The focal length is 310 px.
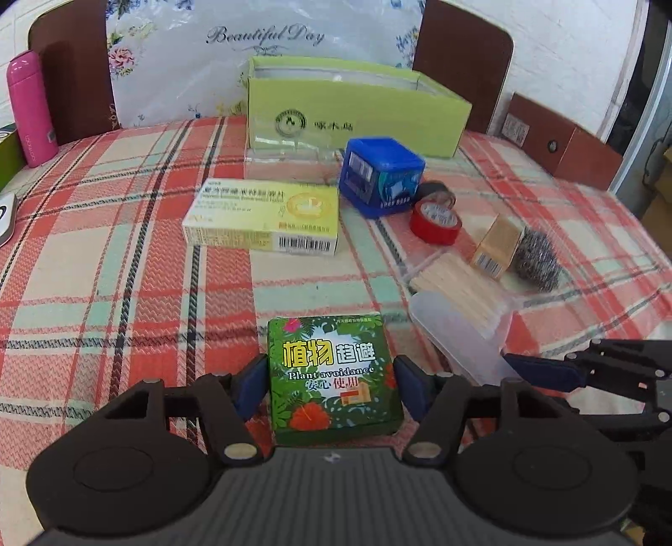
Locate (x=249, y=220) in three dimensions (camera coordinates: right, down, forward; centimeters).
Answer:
(-6.0, -4.7, 22.1)

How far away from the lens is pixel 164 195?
0.26 metres

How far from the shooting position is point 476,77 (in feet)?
1.44

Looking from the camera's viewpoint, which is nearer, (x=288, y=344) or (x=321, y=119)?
(x=288, y=344)

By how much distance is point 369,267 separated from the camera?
232 millimetres

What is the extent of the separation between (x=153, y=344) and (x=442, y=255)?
226 mm

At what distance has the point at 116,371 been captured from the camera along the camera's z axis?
14.8cm

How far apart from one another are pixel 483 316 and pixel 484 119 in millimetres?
505

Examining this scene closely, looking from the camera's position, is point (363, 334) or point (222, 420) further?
point (363, 334)

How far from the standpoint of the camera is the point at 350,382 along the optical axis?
13.2 centimetres

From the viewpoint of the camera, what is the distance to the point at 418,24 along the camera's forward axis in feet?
1.17

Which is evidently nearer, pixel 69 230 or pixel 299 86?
pixel 69 230

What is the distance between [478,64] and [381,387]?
23.07 inches

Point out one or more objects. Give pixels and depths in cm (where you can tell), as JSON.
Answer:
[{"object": "blue cube box", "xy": [382, 180], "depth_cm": 24.0}, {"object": "pink bottle", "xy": [29, 109]}, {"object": "light green open box", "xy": [357, 111], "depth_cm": 31.6}, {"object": "yellow medicine box", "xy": [264, 218], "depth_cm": 22.4}, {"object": "green plant-print box", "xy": [332, 374], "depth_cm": 13.4}]

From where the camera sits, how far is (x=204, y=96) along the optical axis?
385 millimetres

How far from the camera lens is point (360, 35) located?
0.36m

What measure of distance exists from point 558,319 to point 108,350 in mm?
352

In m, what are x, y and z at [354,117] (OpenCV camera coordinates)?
(0.026, -0.191, 0.322)
